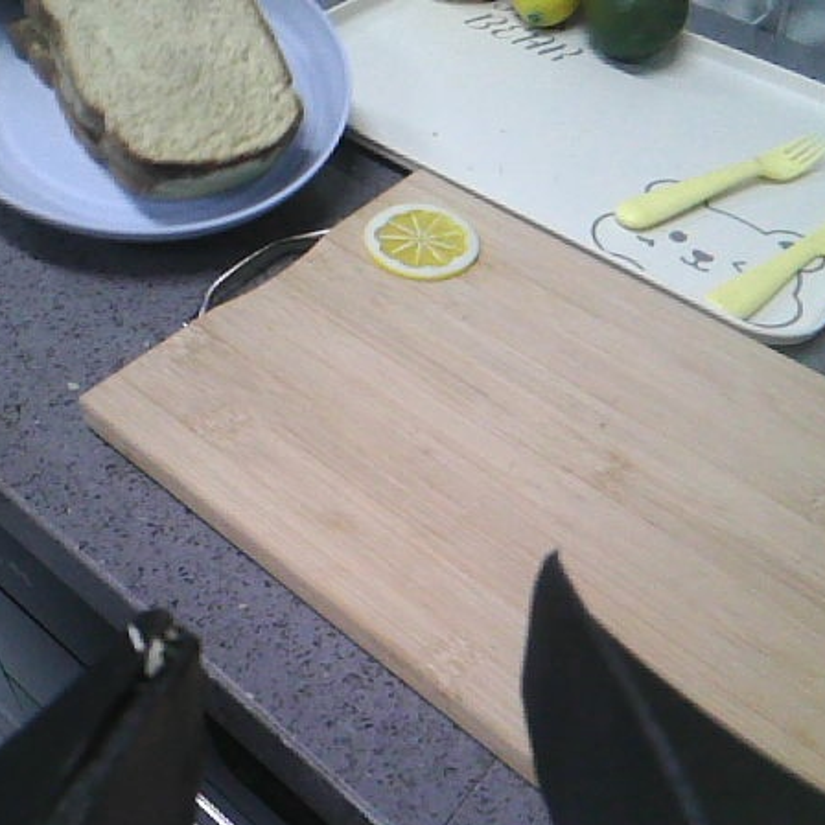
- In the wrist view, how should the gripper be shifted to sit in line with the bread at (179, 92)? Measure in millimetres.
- left: 88 mm, up: 64 mm
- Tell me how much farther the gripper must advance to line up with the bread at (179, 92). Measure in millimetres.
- about 397 mm
